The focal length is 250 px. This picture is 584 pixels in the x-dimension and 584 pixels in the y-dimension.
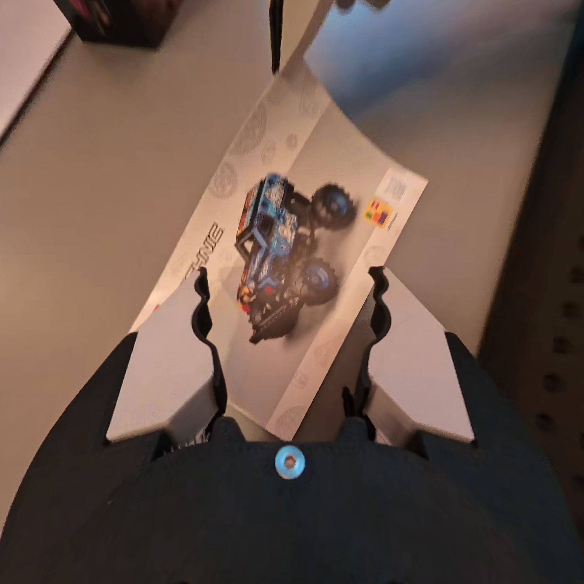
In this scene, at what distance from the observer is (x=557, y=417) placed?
0.13m

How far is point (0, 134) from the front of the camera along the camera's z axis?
193 mm

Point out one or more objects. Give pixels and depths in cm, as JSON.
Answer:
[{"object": "instruction booklet", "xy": [316, 221], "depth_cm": 17.5}]

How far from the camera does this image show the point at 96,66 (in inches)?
8.11

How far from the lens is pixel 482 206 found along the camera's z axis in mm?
174

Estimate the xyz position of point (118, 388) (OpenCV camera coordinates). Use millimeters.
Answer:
(-48, 27, 68)

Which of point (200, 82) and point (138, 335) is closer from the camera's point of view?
point (138, 335)

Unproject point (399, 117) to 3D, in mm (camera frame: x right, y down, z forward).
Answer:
(82, -133, 188)

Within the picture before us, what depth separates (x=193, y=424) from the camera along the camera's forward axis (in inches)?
2.61

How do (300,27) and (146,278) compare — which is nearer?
(300,27)

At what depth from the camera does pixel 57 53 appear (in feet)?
0.69

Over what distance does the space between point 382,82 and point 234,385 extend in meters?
0.25

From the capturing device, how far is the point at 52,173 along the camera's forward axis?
189 millimetres

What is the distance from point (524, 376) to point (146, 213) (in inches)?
10.33

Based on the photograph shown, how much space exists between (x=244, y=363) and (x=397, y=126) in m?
0.21

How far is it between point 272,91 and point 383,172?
0.11 m

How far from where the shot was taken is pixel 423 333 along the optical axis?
85mm

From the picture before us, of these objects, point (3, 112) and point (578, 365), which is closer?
point (578, 365)
